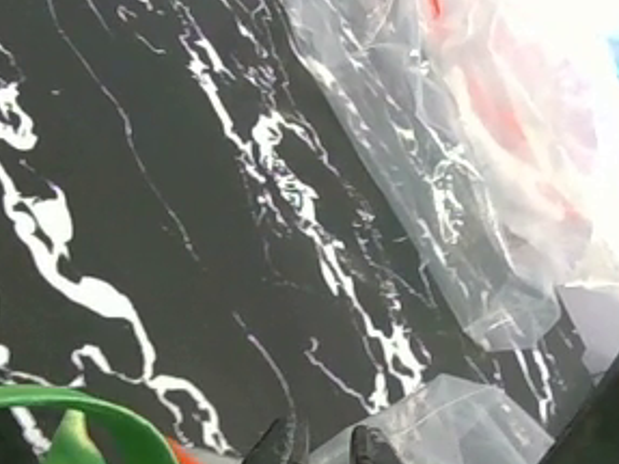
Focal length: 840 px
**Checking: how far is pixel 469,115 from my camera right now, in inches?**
22 in

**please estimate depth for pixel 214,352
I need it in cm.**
28 cm

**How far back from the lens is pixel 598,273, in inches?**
19 in

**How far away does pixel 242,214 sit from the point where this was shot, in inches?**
13 in

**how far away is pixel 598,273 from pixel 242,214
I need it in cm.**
24 cm

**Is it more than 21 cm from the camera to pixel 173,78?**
yes

